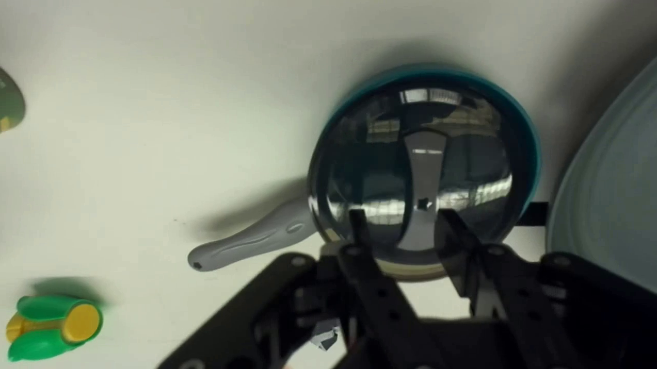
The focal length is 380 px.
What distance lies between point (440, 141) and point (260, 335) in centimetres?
12.6

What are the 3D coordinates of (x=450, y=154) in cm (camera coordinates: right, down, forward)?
(5.9, -1.4, 18.2)

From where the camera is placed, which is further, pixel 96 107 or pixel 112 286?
pixel 112 286

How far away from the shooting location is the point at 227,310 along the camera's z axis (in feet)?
0.32

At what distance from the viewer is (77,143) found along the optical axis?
0.782 feet

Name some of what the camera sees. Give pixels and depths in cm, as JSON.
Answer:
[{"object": "black lid", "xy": [380, 164], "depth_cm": 18.6}]

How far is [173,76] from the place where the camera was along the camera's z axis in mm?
214

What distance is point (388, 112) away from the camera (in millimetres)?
179

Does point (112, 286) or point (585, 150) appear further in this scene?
point (112, 286)

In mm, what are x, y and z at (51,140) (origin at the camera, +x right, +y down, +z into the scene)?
(-174, -28, 238)

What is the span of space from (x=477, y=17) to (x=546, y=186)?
107mm

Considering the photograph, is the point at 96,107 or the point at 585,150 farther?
the point at 96,107

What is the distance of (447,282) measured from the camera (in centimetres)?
26.4

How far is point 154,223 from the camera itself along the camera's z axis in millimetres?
266

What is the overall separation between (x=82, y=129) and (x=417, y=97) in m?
0.20

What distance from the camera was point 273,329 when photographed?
0.10m

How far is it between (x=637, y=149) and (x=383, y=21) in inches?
5.89

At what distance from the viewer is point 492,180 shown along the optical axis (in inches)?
7.37
